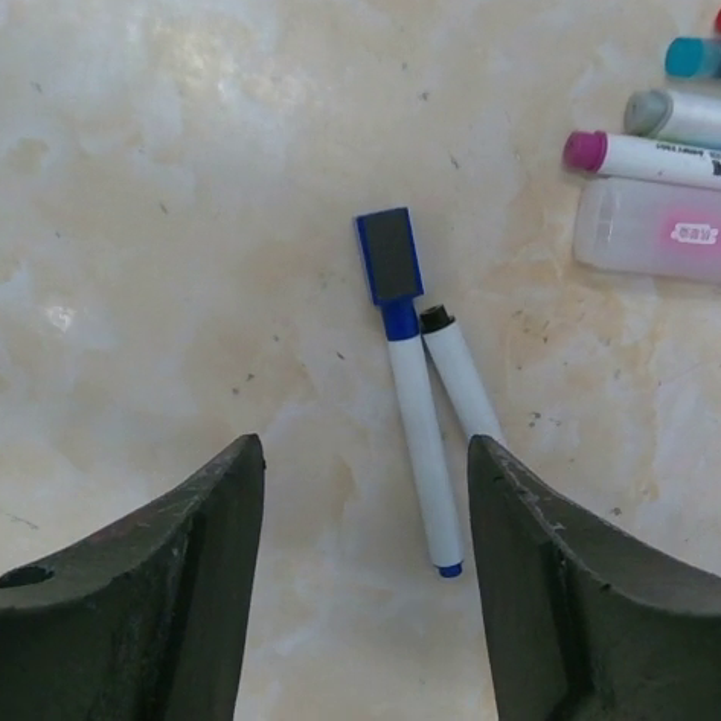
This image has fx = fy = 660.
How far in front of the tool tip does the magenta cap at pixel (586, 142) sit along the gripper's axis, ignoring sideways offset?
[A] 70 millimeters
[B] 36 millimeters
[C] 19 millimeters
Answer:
[A]
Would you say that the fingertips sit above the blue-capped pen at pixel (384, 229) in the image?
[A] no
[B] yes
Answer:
[A]
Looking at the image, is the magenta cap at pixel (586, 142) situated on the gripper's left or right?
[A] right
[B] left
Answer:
[A]
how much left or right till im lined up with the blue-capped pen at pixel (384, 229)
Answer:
Right by 5 millimeters.
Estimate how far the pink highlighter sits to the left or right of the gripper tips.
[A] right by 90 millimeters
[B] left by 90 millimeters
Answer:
[A]
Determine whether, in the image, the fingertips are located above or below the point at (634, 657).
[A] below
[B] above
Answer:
[B]
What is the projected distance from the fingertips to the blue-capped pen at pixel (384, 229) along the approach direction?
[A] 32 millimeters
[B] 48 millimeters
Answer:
[B]
